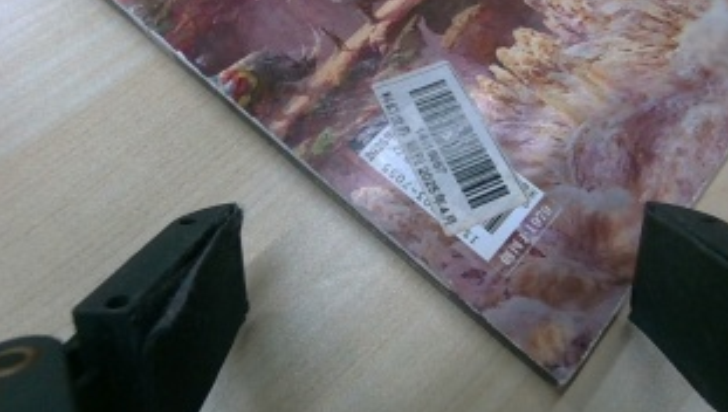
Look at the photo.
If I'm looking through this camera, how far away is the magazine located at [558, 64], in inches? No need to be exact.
5 inches

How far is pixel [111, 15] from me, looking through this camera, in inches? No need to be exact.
5 inches

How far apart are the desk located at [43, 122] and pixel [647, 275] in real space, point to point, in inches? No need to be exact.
5 inches

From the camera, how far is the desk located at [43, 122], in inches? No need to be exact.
5 inches

